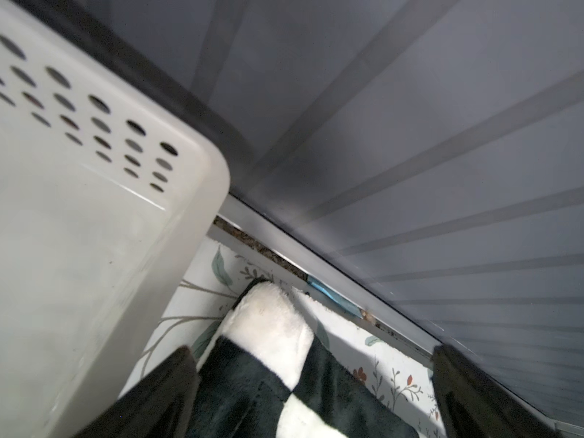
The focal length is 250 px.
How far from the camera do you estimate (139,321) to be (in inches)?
3.72

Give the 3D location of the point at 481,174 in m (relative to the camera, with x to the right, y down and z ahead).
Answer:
(0.099, -0.022, 0.120)

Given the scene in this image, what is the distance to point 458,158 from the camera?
4.64 inches

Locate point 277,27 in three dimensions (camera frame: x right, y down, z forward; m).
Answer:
(-0.006, -0.074, 0.102)

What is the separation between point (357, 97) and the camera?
113 mm

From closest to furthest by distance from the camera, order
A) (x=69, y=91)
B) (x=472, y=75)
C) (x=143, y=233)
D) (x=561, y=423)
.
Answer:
(x=472, y=75) → (x=69, y=91) → (x=143, y=233) → (x=561, y=423)

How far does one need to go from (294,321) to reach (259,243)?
0.068 metres

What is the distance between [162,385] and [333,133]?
4.92 inches

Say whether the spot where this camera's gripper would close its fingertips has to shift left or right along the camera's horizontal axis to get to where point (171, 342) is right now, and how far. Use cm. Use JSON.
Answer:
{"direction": "left", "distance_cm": 7.8}

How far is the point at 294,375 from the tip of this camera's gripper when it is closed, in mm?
106

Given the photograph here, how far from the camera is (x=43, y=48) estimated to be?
95 millimetres

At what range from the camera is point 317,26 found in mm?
96

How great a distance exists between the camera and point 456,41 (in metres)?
0.083

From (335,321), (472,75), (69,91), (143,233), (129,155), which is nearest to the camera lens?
(472,75)

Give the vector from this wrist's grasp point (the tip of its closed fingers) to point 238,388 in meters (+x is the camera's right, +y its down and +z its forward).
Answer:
(-0.041, 0.051, 0.064)

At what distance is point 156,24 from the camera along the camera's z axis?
121 millimetres

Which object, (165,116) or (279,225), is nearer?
(165,116)

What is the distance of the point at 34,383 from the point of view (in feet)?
0.400

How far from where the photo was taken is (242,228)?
0.696ft

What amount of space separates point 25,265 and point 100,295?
34 millimetres

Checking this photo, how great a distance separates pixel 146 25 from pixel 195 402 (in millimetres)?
188

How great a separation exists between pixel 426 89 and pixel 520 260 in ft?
0.466

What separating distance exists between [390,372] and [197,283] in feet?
0.668

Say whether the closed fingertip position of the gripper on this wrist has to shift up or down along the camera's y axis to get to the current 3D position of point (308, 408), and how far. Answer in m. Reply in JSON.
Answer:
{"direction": "down", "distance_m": 0.084}

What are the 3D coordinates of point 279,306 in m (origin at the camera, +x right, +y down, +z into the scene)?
(-0.009, 0.061, 0.184)

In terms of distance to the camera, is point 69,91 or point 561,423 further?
point 561,423

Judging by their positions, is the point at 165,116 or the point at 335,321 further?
the point at 335,321
